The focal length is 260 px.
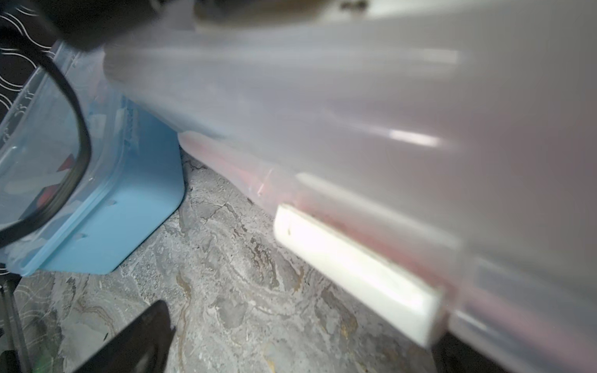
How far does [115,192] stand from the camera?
21.9cm

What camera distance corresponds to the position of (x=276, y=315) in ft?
0.560

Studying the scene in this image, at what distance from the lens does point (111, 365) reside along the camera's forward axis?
0.067 meters

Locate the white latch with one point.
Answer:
(355,274)

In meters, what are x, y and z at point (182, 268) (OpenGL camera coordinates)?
(-0.101, -0.066, -0.235)

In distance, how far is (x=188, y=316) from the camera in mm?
211

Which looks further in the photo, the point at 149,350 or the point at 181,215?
the point at 181,215

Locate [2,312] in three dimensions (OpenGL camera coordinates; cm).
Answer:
(-47.7, -18.8, -44.1)

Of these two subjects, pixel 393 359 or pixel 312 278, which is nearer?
pixel 393 359

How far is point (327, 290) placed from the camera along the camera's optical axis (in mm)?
158

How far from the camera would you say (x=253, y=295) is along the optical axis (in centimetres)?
18.6

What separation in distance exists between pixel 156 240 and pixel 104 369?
0.225 m

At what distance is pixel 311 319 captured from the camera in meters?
0.157

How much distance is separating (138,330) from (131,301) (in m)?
0.219

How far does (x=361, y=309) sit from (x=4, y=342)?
1.695 feet

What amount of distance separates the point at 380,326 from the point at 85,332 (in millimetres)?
305

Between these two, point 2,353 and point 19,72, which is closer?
point 2,353

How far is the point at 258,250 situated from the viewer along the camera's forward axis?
0.197m
